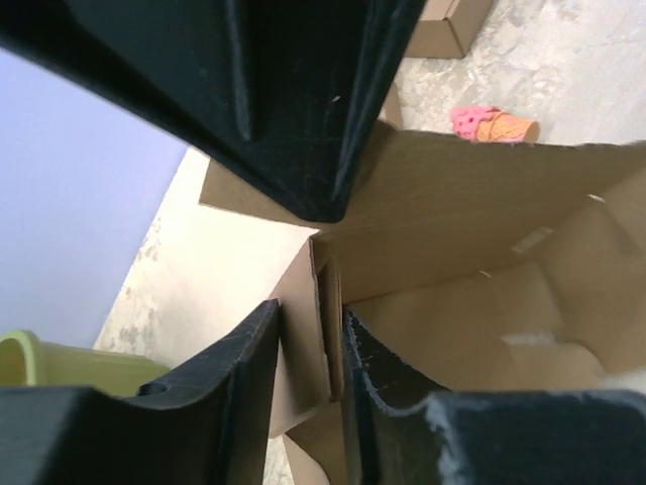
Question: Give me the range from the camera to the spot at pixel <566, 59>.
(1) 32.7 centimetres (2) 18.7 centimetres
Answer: 1

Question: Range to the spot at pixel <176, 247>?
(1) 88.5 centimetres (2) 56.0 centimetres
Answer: 2

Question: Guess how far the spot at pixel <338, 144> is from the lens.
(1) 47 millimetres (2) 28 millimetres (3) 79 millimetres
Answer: 3

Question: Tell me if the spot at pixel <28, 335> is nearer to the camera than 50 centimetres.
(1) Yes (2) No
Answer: 1

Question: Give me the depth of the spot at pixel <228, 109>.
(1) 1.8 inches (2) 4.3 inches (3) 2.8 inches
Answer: 3

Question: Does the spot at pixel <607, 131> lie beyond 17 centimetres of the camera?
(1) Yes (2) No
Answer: 1

